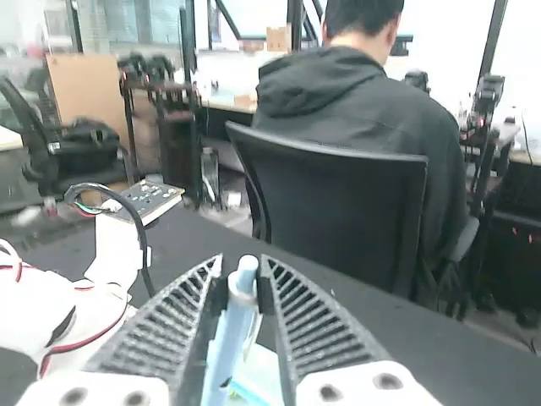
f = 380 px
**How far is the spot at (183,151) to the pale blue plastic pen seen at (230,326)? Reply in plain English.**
The spot at (183,151) and the pale blue plastic pen seen at (230,326) sit about 229.4 centimetres from each other.

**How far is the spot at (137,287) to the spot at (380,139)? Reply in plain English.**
The spot at (137,287) and the spot at (380,139) sit about 43.8 centimetres from each other.

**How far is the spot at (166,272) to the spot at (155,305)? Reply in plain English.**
The spot at (166,272) and the spot at (155,305) sit about 48.6 centimetres from each other.

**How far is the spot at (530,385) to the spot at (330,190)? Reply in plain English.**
The spot at (530,385) and the spot at (330,190) sit about 36.8 centimetres from each other.

